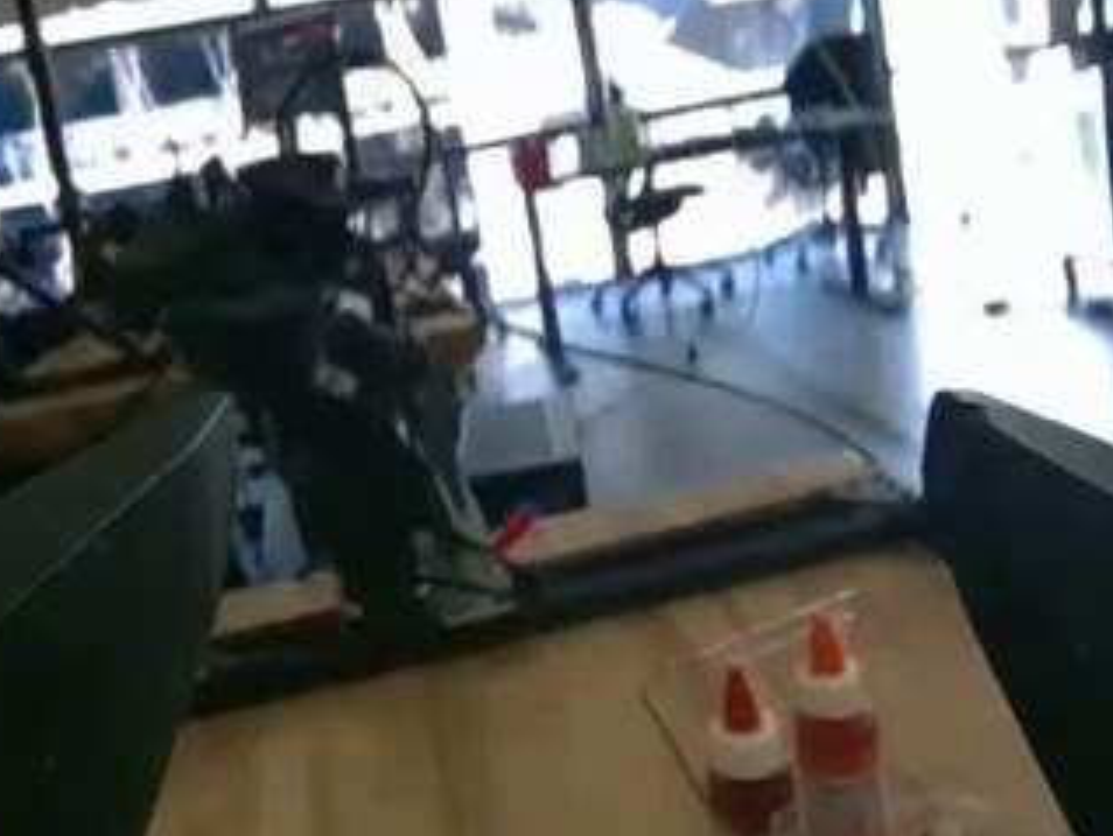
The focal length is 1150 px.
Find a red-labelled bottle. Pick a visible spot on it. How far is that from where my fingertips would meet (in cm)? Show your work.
Where the fingertips would meet: pixel (612, 459), depth ≈ 10.9 cm
Red-labelled bottle: pixel (754, 774), depth ≈ 43.6 cm
Ahead = object depth − fingertip depth = 43.6 − 10.9 = 32.7 cm
Right of the fingertips ≈ 8.6 cm
Down from the fingertips ≈ 17.7 cm
Straight-line distance = √(ahead² + right² + down²) = √(32.7² + 8.6² + 17.7²) = 38.2 cm
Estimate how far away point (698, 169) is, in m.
4.85
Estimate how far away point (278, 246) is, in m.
0.62
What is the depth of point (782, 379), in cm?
394.4
